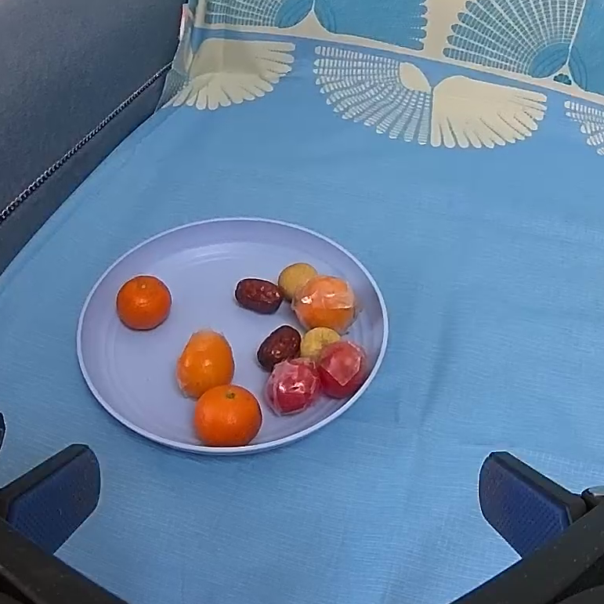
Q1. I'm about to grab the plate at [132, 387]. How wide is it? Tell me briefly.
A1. It measures about 7.8 inches.

